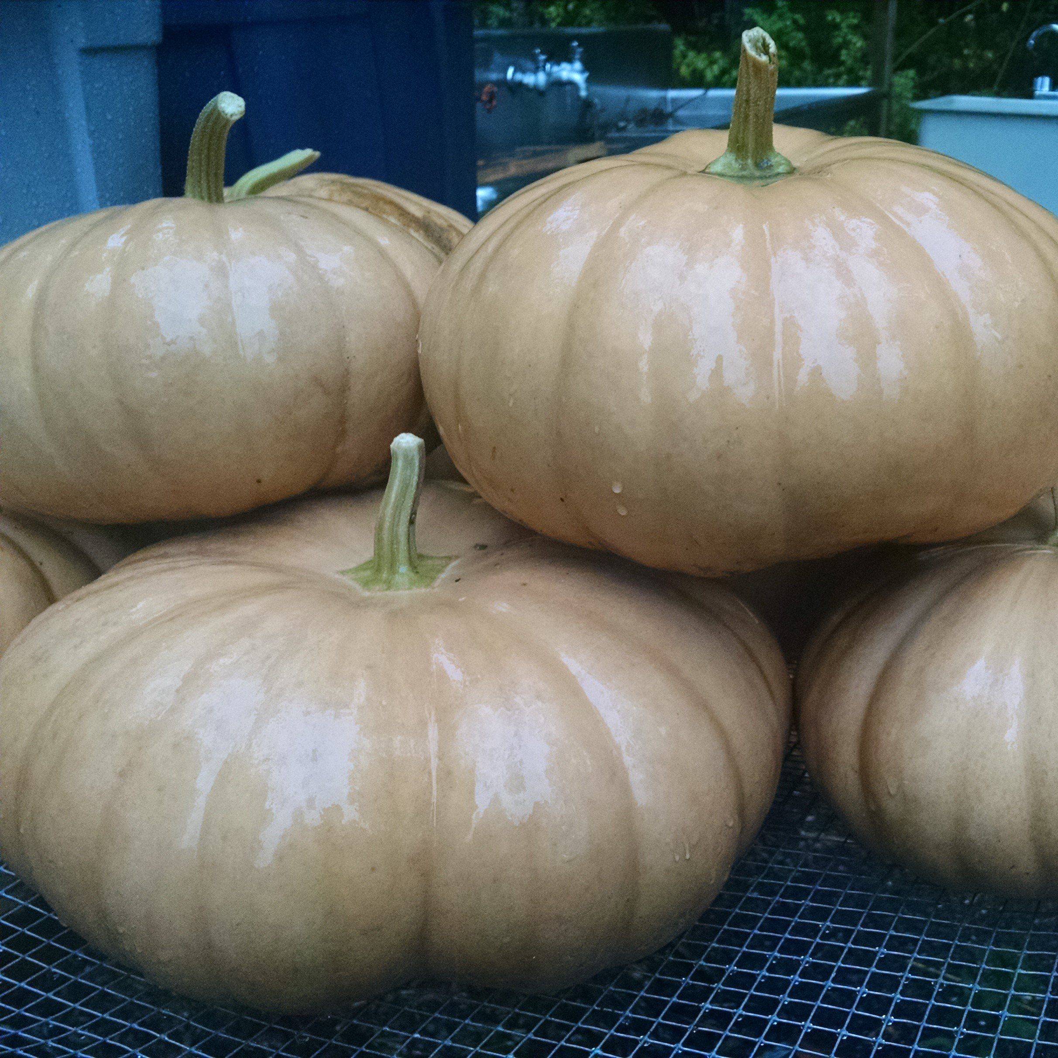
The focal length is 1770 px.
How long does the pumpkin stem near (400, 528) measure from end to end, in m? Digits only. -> 0.062
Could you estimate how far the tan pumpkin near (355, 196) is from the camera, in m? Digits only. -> 0.836
